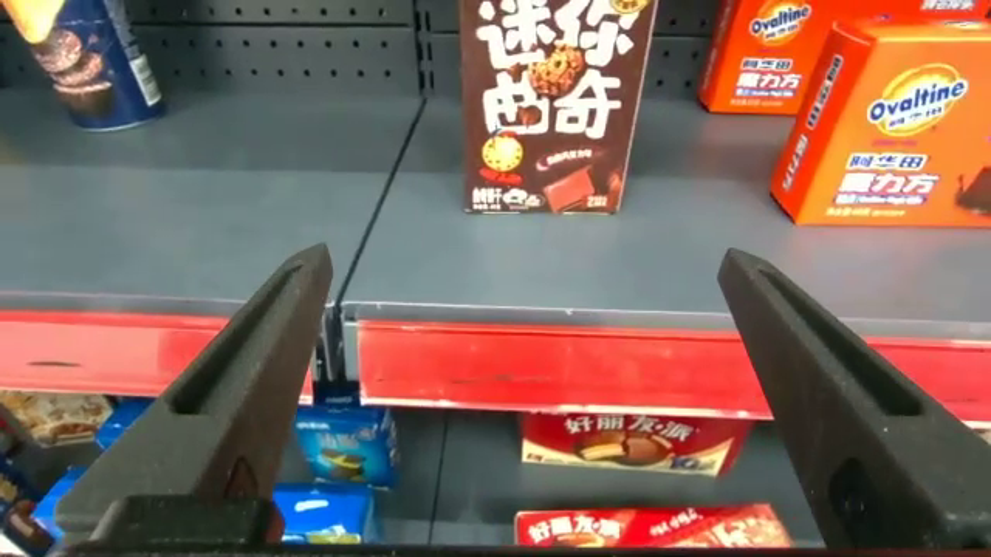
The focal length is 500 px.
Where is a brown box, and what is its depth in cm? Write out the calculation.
Position in the image: (552, 51)
Edge pixels: (463, 106), (637, 106)
Apparent span = 637 − 463 = 174 px
Real span ≈ 9.4 cm
Distance = focal length × real span / apparent span = 500 × 9.4 / 174 = 27.0 cm
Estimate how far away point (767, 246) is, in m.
0.278
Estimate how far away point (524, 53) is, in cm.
26.0
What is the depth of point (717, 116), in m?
0.432
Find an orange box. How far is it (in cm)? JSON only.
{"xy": [886, 157], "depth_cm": 26.8}
